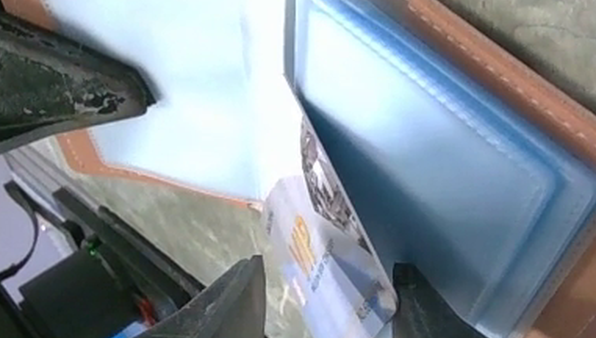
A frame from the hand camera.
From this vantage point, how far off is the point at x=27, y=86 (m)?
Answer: About 0.178 m.
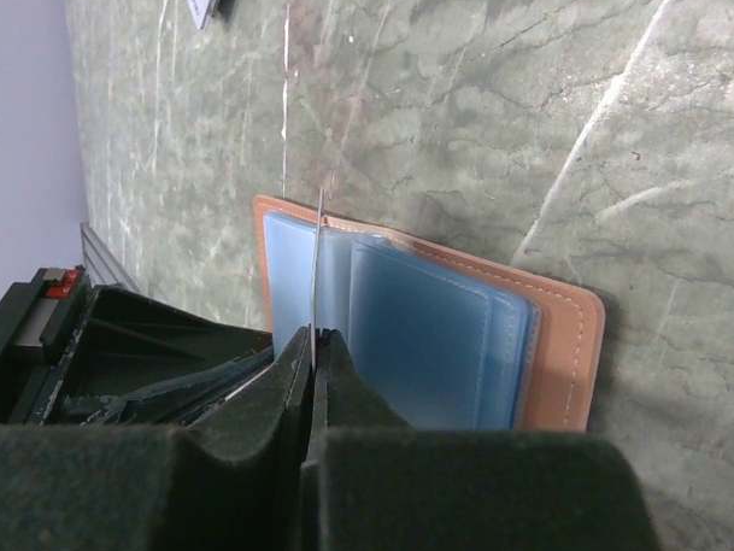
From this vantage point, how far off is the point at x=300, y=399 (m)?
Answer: About 0.091 m.
